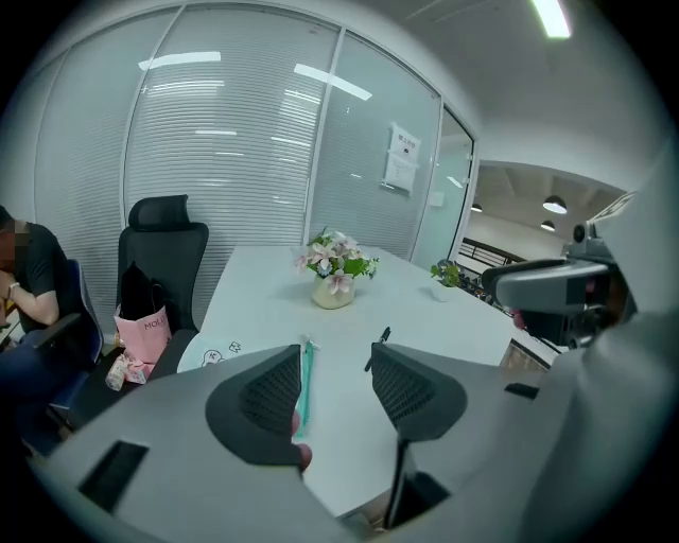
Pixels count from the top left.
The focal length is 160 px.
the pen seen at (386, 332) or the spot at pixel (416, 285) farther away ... the spot at pixel (416, 285)
